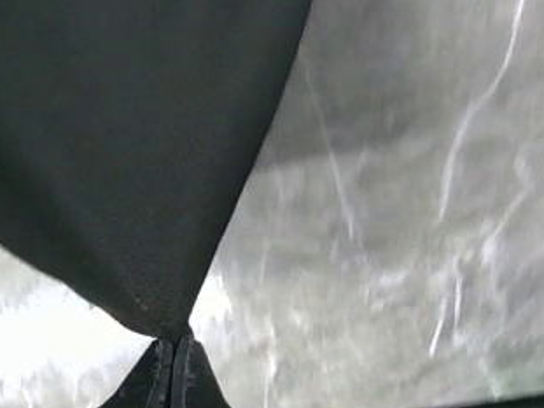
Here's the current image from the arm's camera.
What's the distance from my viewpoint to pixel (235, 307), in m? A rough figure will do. It's about 0.29 m away.
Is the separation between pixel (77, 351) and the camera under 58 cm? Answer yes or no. Yes
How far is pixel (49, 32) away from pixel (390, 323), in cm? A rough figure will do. Straight line: 18 cm.
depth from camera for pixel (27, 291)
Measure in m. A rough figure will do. Its depth is about 0.30 m.
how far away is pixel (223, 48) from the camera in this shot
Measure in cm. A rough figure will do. The depth is 23 cm.
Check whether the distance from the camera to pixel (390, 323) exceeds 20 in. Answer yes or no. No
